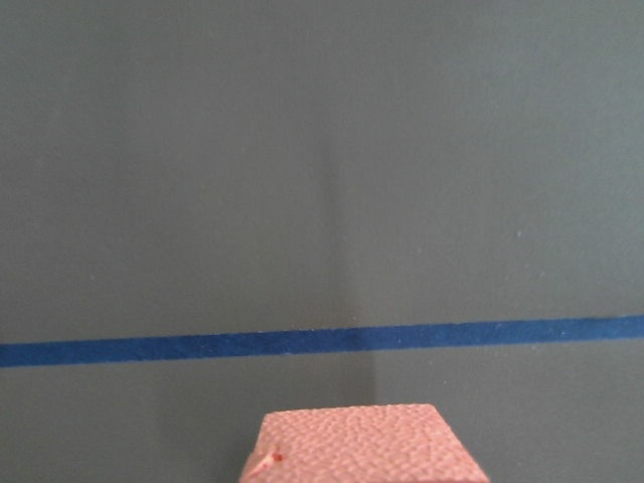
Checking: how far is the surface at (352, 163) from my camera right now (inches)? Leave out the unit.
8.0
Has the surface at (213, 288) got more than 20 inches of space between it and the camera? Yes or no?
No.
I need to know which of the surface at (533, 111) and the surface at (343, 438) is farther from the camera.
surface at (533, 111)
